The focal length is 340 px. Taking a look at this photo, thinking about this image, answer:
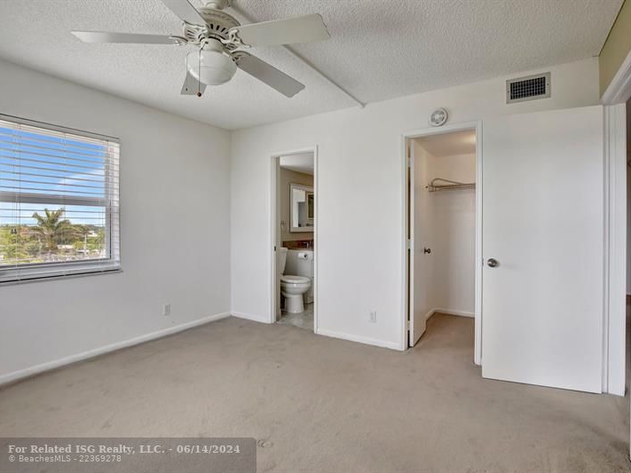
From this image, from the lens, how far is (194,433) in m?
1.91

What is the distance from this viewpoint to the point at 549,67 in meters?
2.60

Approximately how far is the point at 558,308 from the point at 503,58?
1.86 m

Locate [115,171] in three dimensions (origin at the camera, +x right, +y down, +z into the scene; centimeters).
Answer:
(-194, -63, 324)

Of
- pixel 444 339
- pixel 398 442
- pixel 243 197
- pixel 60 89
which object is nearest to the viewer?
pixel 398 442

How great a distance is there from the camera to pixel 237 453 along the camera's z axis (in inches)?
68.9

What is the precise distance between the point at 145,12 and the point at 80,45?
2.38 feet

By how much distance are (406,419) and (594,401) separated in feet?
4.32

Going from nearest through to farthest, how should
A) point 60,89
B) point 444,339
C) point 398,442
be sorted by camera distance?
point 398,442, point 60,89, point 444,339

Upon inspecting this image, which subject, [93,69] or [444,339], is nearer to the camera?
[93,69]

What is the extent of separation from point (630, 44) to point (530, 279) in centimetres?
152

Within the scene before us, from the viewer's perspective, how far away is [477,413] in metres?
2.12

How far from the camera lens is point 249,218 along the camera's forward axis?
428 centimetres

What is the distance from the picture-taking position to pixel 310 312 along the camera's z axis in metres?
4.59

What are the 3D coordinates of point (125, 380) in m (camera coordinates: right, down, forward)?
(-1.46, 1.10, 2.57)

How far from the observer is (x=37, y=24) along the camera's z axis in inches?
80.5

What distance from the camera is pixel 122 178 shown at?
3.28 metres

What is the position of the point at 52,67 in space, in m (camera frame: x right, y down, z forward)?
(-2.05, -1.31, 2.60)

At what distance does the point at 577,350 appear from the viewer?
2377 millimetres

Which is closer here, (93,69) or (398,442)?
(398,442)

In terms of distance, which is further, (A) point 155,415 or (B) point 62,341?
(B) point 62,341

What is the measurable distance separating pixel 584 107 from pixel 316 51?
1.90 meters

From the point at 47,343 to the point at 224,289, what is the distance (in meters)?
1.92
